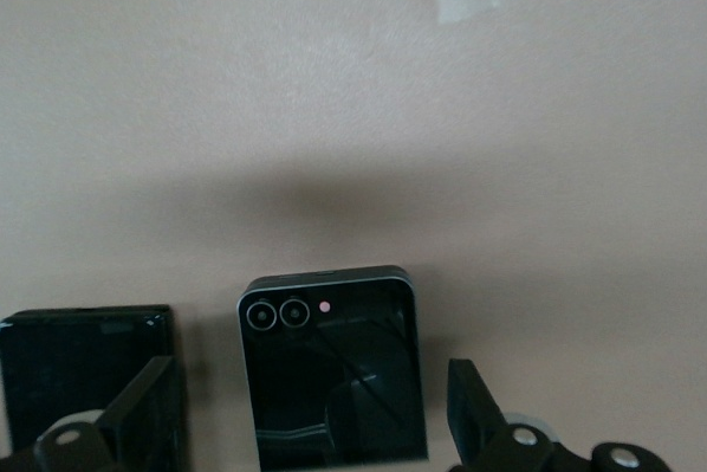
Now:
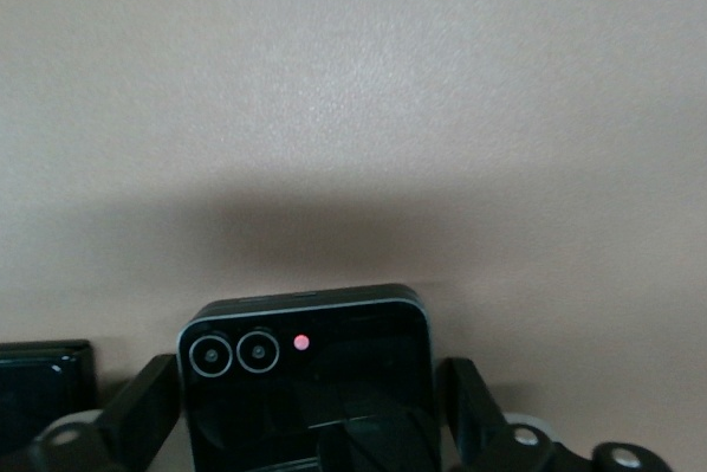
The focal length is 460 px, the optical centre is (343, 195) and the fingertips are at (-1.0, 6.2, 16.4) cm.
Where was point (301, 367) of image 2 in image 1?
[325, 324]
